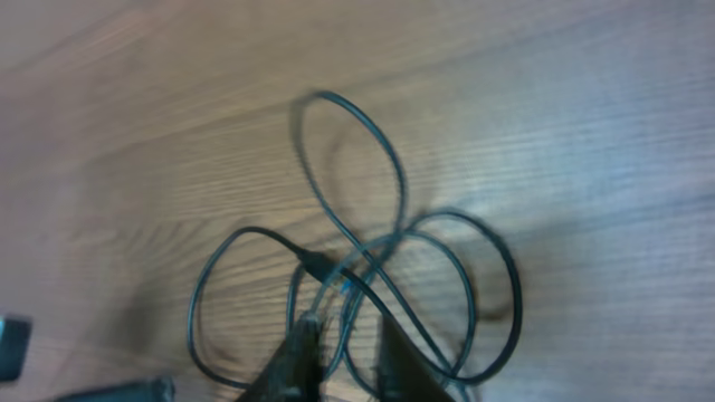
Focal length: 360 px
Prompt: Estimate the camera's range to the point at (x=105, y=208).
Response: Approx. 39.6 cm

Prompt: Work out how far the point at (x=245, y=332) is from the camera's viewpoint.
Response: Approx. 29.0 cm

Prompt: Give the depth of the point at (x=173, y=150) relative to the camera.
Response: Approx. 35.1 cm

